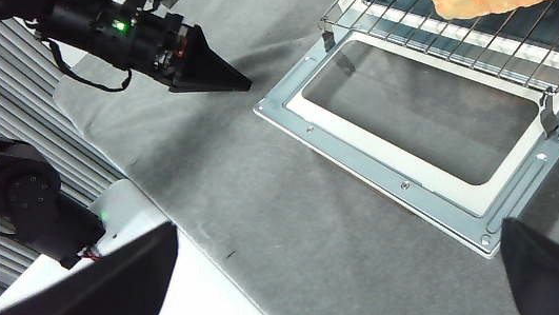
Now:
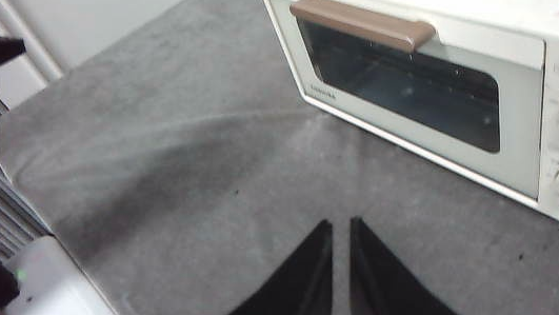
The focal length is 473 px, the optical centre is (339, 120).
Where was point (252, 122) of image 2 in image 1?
[297, 50]
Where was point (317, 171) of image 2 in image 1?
[368, 90]
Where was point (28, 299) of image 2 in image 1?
[114, 236]
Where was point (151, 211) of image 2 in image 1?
[212, 146]
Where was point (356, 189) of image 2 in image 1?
[410, 103]
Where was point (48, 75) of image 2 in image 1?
hidden
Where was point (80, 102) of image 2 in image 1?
hidden
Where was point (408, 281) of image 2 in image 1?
on the gripper
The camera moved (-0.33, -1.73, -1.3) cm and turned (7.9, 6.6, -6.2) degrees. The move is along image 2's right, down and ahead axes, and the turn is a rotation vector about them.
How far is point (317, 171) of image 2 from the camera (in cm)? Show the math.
Match in image 1: (368, 90)
Lens distortion: small
Corrected for the turn = (368, 90) rotated by (-7.9, -6.6, 6.2) degrees = (313, 156)
Parallax in y = 156 - 171 = -15 px
Pixels from centre = 156 - 120 = 36 px
Depth = (focal length * move down - pixels from centre * move ahead) / parallax = (473 * (-1.73) - 36 * (-1.3)) / (-15) = (-818.29 - (-46.8)) / (-15) = -771.49 / (-15) = 51.4 cm
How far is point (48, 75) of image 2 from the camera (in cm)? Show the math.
Match in image 1: hidden, so can't triangulate
Depth: about 143.9 cm
